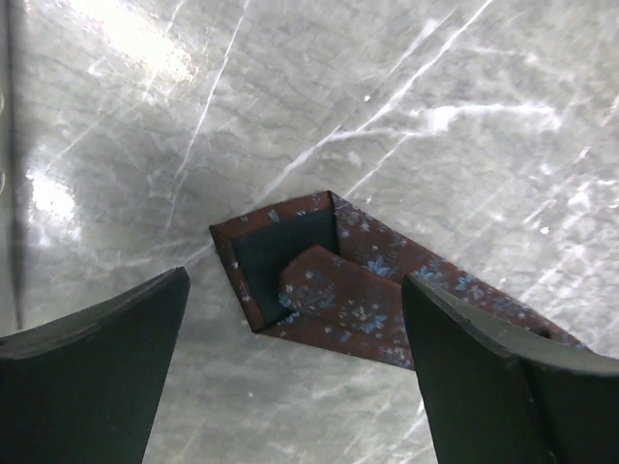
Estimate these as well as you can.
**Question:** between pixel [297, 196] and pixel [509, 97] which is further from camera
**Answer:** Pixel [509, 97].

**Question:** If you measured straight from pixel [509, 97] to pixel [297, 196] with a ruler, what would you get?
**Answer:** Roughly 137 mm.

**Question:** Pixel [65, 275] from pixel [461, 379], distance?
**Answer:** Roughly 152 mm.

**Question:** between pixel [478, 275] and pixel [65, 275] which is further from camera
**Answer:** Pixel [478, 275].

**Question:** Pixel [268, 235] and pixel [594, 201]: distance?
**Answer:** Roughly 242 mm.

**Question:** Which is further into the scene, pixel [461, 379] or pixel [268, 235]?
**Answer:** Pixel [268, 235].

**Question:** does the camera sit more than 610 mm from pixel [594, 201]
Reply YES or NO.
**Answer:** NO.

